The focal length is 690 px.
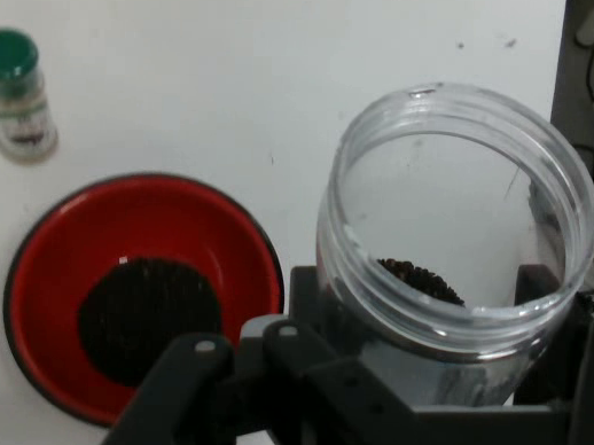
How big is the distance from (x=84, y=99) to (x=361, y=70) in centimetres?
21.5

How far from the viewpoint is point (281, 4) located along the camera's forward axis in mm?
574

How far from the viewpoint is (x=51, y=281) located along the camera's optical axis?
416mm

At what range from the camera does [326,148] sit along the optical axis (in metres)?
0.53

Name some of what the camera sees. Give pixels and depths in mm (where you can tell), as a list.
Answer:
- bottle (14, 94): 410 mm
- bowl (142, 291): 448 mm
- jar (456, 232)

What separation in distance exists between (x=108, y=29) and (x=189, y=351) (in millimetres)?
453

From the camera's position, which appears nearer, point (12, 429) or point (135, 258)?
point (12, 429)

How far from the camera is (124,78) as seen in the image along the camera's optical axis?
52.2 cm

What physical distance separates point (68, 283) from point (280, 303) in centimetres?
13.3

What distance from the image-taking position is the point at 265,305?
40.9cm

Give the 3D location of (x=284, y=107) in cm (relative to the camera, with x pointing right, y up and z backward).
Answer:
(-0.9, 8.9, -53.4)

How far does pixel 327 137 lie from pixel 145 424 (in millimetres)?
428

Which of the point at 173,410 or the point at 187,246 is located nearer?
the point at 173,410

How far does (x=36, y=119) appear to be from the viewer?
44.3 centimetres

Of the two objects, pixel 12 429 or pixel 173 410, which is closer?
pixel 173 410

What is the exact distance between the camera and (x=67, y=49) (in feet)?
1.72

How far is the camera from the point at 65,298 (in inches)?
16.90

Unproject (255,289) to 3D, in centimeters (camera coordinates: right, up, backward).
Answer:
(-2.6, -4.1, -42.6)
